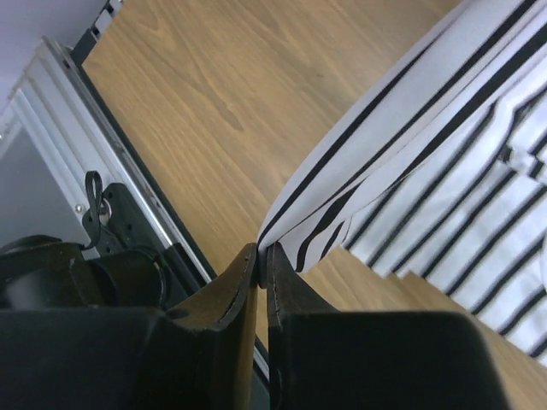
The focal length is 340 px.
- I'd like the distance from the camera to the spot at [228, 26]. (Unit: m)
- 0.283 m
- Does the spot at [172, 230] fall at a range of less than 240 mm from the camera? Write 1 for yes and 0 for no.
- 0
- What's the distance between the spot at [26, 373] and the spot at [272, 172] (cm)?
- 25.0 cm
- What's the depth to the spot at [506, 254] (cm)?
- 20.9 cm
